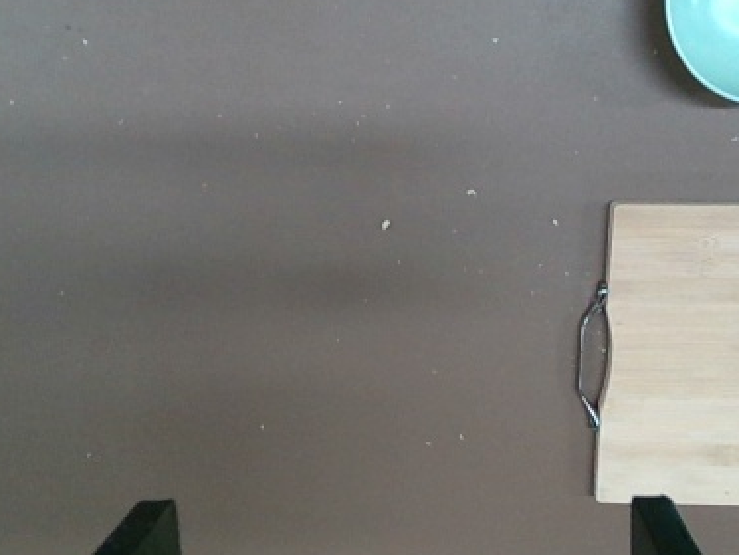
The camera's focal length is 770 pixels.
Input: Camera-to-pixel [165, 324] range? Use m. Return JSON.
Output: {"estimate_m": 0.611}
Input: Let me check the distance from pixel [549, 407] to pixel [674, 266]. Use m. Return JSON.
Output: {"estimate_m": 0.145}
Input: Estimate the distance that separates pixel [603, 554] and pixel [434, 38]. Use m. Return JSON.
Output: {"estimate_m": 0.426}
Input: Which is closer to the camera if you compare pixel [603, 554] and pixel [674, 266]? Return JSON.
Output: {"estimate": "pixel [674, 266]"}
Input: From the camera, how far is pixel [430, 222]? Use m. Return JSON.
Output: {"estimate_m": 0.559}
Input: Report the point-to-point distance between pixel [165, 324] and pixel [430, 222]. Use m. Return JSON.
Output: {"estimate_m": 0.220}
